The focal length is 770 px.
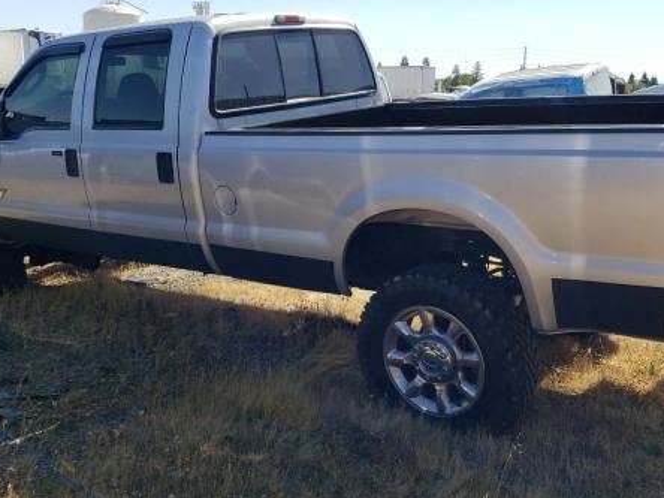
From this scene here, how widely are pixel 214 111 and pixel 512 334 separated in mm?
2144

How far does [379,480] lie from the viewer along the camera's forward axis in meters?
3.42

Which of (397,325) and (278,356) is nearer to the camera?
(397,325)

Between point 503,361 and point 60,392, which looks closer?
point 503,361

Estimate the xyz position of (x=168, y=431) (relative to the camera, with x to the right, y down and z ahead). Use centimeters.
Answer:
(-81, 90, 386)

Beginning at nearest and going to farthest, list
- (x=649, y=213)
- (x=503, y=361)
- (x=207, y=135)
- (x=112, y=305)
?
(x=649, y=213), (x=503, y=361), (x=207, y=135), (x=112, y=305)

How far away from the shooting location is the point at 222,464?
3.56m

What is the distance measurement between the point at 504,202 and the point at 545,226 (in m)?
0.20

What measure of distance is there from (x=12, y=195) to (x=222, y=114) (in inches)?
81.7

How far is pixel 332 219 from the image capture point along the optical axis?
3.94m

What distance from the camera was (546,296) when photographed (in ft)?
11.0

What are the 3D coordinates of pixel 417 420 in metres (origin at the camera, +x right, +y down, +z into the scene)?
(0.43, 0.86, 3.86)

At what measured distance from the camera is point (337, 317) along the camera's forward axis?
18.5ft

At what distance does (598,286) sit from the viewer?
10.5ft

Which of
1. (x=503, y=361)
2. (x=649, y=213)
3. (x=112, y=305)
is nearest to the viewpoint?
(x=649, y=213)

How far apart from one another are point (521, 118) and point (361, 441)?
2627mm

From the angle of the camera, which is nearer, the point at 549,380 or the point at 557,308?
the point at 557,308

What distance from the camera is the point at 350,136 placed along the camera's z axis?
12.4ft

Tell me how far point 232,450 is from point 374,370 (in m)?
0.84

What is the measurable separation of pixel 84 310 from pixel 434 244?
3.14 m

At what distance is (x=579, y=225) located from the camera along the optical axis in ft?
10.3

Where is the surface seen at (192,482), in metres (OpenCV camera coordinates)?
(-0.61, 1.02, 3.40)

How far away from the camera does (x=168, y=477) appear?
3437 mm
